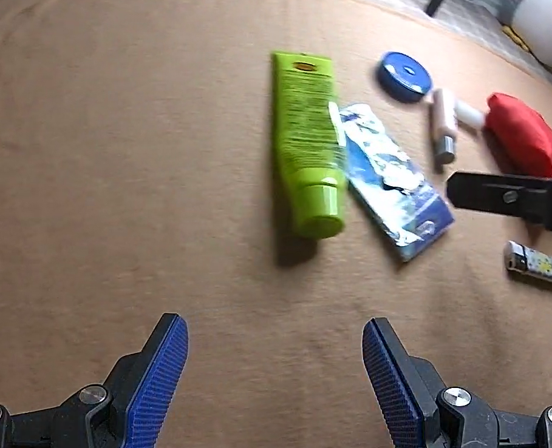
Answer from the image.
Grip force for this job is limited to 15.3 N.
Input: Need the farther of the small lighter near (538, 268) and point (298, 200) from the camera. Reply in plain English.
Output: The small lighter near (538, 268) is deeper.
Input: What's the depth of the blue printed packet near (395, 186) in this frame? Reply in plain English.
Output: It's about 9.3 in away.
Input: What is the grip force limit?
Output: The grip force limit is 15.3 N.
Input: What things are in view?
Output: A green bottle-like item, a blue and silver packet, a round blue item, a few small tube-like items, a red item and a black-tipped item lie on a brown surface, with blue gripper fingers at the bottom.
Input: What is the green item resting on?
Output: A brown surface
Input: Which object lies further away from the lens, point (282, 419) or the red pouch near (529, 143)? Reply in plain English.
Output: The farther one is the red pouch near (529, 143).
Input: Distance between the small lighter near (538, 268) and the point near (444, 134) please
Reply in plain English.
Output: About 5.2 in apart.
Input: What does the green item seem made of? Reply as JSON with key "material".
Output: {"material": "plastic"}
